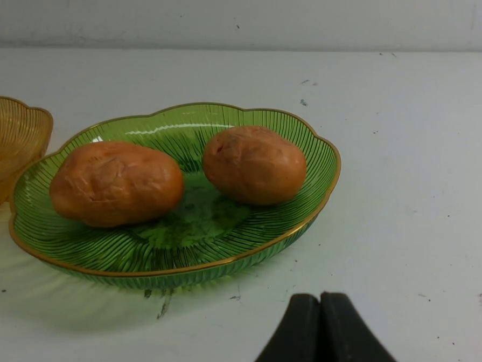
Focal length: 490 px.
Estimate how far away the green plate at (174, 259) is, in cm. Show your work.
True size: about 23.5 cm
Edge pixels: (10, 234), (340, 165)
Size in the image = sqrt((340 - 10)^2 + (234 - 165)^2) = 337 px
Distance = focal length * true size / size in the image = 490 * 23.5 / 337 = 34.2 cm
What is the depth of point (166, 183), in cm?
36.5
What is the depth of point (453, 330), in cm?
30.0
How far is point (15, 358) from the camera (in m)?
0.292
